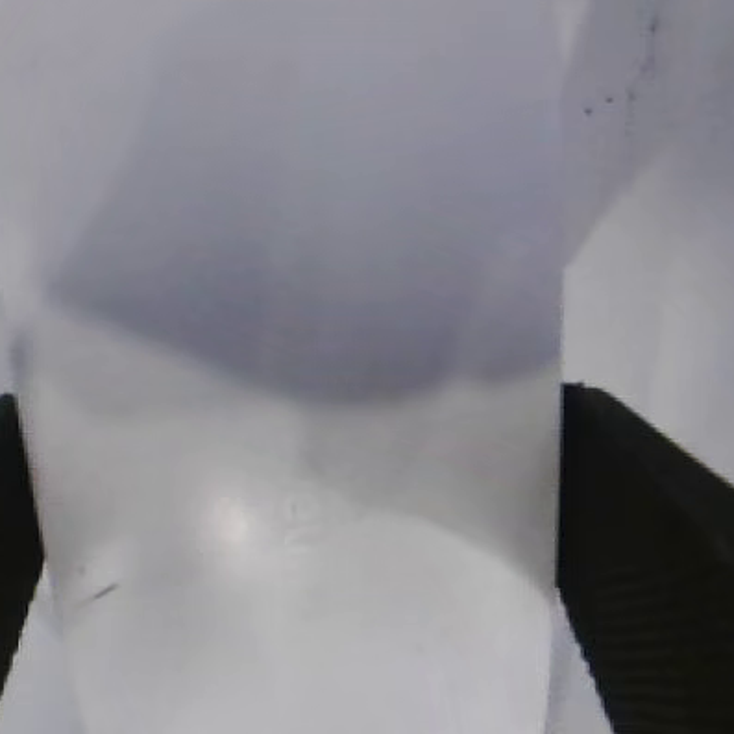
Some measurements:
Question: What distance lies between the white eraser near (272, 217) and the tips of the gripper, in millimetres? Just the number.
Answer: 38

